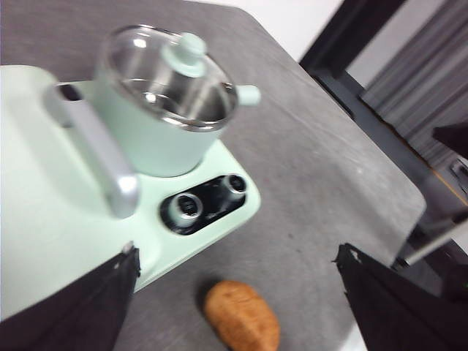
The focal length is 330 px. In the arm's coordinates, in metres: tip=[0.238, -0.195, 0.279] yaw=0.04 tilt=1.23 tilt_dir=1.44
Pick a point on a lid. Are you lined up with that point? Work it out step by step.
Lid: at (164, 69)
Going straight down, the gripper lands: below the picture
Error right in the picture ≈ -0.051 m
Error up in the picture ≈ 0.267 m
Picture right, in the arm's axes = (cos(yaw), sin(yaw)) = (cos(0.04), sin(0.04)) = (0.999, 0.040)
Picture up, in the arm's axes = (-sin(yaw), cos(yaw)) = (-0.040, 0.999)
Move = error right × picture right + error up × picture up = -0.051 × (0.999, 0.040) + 0.267 × (-0.040, 0.999) = (-0.062, 0.265) m
Target = tip + move = (0.238, -0.195) + (-0.062, 0.265) = (0.176, 0.070) m
Distance to move = √((-0.062)² + 0.265²) = 0.272 m
Lined up (within 0.02 m)? 0.272 ≥ 0.02, so no
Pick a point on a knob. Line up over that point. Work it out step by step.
Knob: at (186, 208)
Going straight down, the gripper lands: below the picture
Error right in the picture ≈ 0.019 m
Error up in the picture ≈ 0.174 m
Picture right, in the arm's axes = (cos(yaw), sin(yaw)) = (cos(0.04), sin(0.04)) = (0.999, 0.040)
Picture up, in the arm's axes = (-sin(yaw), cos(yaw)) = (-0.040, 0.999)
Move = error right × picture right + error up × picture up = 0.019 × (0.999, 0.040) + 0.174 × (-0.040, 0.999) = (0.012, 0.175) m
Target = tip + move = (0.238, -0.195) + (0.012, 0.175) = (0.250, -0.020) m
Distance to move = √(0.012² + 0.175²) = 0.175 m
Lined up before the move (within 0.02 m)? 0.175 ≥ 0.02, so no
